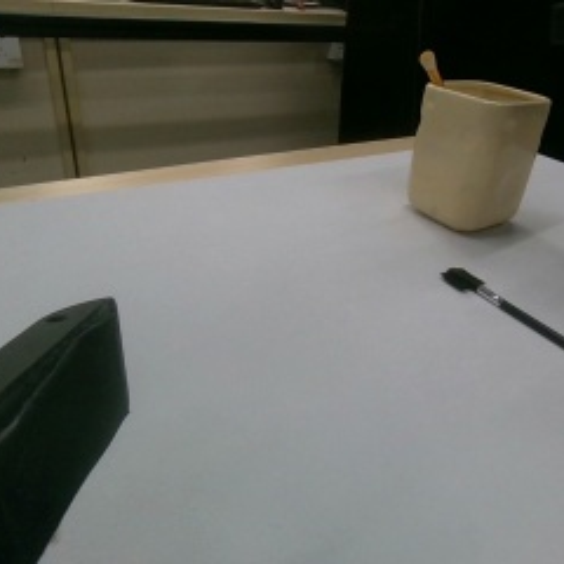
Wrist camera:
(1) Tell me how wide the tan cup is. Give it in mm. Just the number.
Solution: 98
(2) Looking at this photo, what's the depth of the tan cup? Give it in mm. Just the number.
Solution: 387
